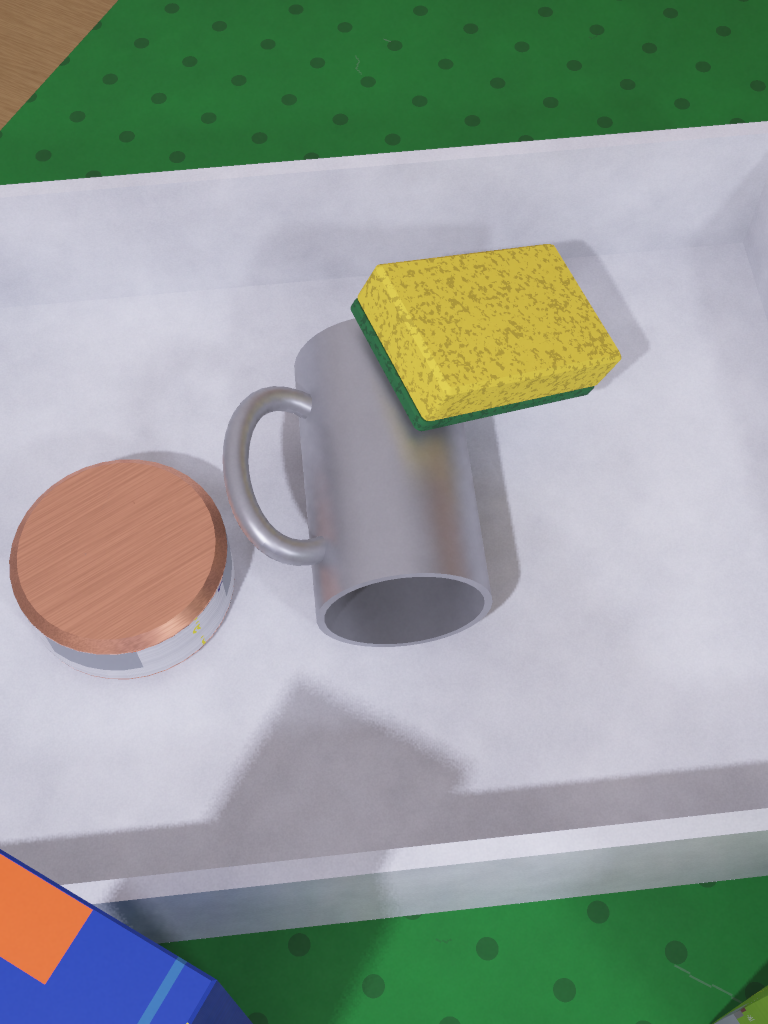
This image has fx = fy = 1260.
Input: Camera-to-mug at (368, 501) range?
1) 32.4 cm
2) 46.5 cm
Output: 2)
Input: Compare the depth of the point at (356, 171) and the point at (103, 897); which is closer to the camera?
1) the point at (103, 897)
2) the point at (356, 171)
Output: 1)
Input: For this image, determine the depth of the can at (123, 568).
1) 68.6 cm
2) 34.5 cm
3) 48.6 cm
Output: 3)
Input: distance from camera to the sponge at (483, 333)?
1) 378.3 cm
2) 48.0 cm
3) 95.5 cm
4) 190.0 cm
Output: 2)
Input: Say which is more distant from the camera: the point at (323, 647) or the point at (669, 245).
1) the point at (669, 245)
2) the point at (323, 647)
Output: 1)
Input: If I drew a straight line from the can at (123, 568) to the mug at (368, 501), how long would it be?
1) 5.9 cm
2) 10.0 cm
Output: 2)
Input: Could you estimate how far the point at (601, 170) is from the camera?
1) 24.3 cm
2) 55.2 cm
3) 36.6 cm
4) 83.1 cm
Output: 2)
